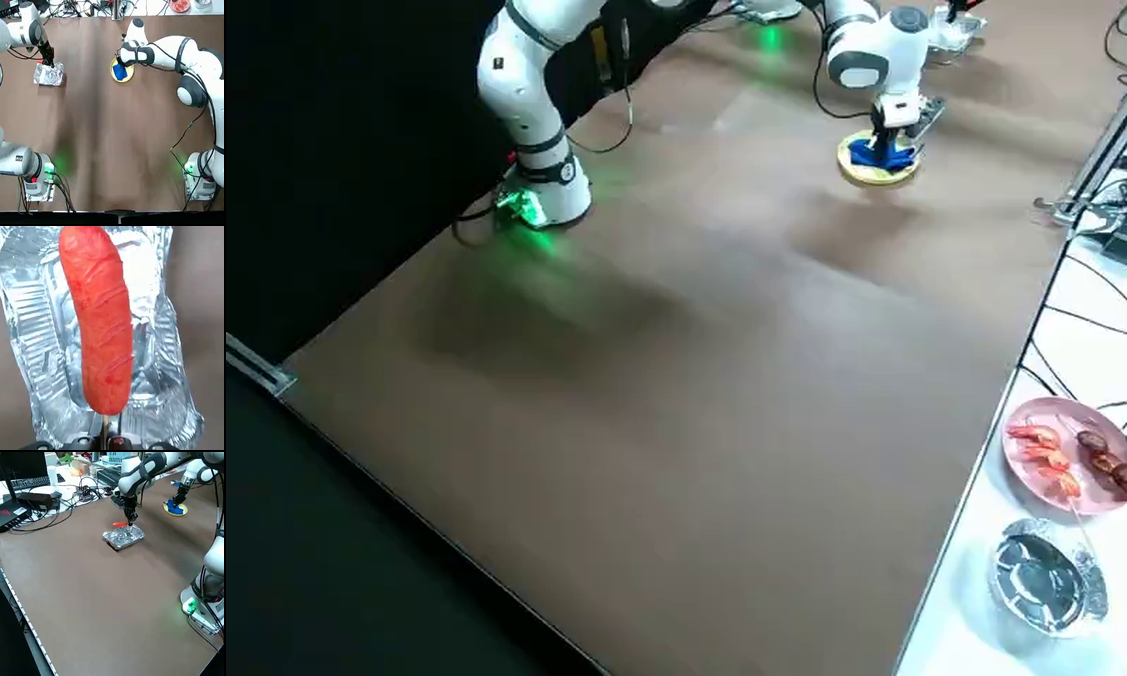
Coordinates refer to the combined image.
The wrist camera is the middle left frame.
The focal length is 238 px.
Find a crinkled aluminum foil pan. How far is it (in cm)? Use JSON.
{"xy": [28, 330], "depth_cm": 22.3}
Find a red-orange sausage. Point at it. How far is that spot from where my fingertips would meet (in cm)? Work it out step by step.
Where the fingertips would meet: pixel (108, 422), depth ≈ 15.6 cm
Red-orange sausage: pixel (98, 318), depth ≈ 10.5 cm
Forward = object depth − fingertip depth = 10.5 − 15.6 = -5.1 cm
Right of the fingertips ≈ -0.2 cm
Down from the fingertips ≈ -6.3 cm
Total distance = √(forward² + right² + down²) = √((-5.1)² + (-0.2)² + (-6.3)²) = 8.1 cm
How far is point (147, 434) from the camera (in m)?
0.224
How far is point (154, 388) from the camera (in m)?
0.233
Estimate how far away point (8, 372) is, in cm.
27.8
